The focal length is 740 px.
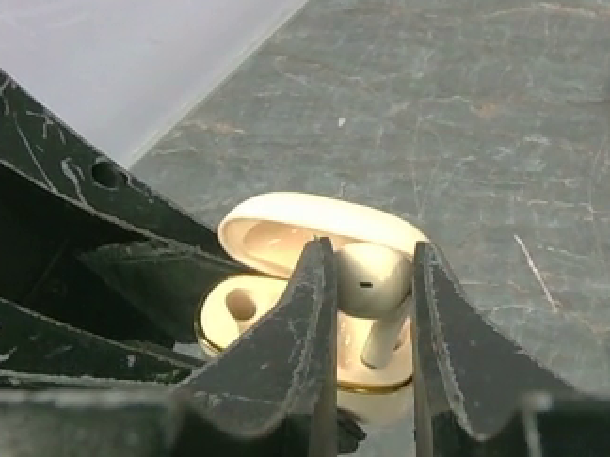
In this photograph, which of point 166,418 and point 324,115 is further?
point 324,115

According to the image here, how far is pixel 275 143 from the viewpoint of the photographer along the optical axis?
2.136ft

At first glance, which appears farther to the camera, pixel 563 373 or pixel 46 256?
pixel 563 373

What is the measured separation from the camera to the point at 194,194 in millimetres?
642

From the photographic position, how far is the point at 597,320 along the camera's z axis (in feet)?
1.500

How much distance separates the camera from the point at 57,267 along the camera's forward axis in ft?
0.679

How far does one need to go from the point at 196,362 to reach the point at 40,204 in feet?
0.190

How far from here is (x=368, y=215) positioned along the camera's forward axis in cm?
16.8

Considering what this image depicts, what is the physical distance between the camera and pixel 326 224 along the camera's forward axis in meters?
0.165

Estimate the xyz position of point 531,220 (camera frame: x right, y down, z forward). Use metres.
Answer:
(0.164, -0.005, 0.519)

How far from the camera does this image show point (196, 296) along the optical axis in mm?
200

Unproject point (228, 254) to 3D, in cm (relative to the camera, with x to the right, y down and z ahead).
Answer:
(-1.8, 0.6, 18.5)

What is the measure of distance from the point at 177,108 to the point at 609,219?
0.431 metres

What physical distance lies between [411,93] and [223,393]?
1.926 feet

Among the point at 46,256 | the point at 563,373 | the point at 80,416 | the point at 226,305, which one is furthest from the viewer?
the point at 563,373

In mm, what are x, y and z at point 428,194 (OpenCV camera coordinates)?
(96, -26, 563)

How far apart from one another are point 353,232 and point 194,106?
581 mm

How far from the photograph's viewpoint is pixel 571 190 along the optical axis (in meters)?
0.525

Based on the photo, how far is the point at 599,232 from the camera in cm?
49.6

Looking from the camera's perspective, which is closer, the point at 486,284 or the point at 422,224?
the point at 486,284

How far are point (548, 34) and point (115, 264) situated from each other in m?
0.540

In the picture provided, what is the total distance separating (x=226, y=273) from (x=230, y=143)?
19.38 inches

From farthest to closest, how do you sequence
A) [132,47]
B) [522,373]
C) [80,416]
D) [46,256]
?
[132,47] > [46,256] > [522,373] > [80,416]
